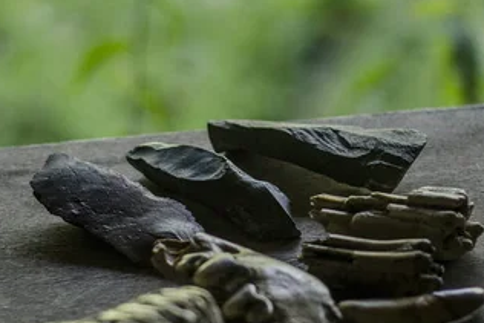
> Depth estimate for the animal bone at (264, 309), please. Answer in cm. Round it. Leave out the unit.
97
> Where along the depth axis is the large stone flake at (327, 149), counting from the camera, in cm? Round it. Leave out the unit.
119
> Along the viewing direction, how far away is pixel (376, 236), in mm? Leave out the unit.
1084
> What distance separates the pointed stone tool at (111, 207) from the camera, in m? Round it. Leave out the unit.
1.14
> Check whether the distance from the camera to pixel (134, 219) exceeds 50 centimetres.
yes
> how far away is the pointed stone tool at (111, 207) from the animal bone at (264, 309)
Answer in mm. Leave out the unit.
200
